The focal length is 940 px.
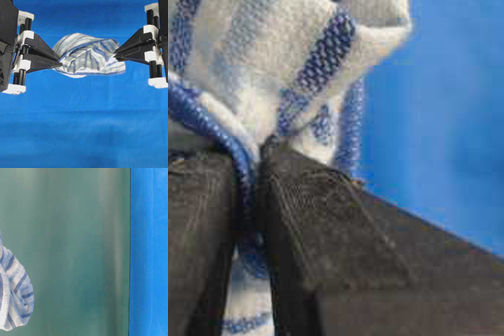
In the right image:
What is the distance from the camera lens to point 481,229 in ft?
1.77

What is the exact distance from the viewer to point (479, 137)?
0.57 meters

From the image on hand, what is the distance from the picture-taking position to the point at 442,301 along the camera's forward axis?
9.3cm

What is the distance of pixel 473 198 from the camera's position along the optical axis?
1.802ft

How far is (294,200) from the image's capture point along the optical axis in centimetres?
12.4

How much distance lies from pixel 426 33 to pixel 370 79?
0.05 metres

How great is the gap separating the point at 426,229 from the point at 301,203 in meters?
0.02

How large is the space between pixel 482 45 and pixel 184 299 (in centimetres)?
51.3

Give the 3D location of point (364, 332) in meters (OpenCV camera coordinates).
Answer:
(0.003, 0.015, 0.090)

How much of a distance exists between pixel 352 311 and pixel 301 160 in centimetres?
5.7

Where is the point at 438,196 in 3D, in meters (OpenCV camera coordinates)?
(0.058, 0.016, 0.548)

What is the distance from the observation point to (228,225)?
0.14m

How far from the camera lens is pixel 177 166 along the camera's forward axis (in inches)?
5.68

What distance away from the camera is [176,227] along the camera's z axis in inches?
4.44

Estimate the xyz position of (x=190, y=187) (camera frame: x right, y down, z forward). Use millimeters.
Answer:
(-20, 3, 128)

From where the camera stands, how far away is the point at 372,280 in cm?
9.8
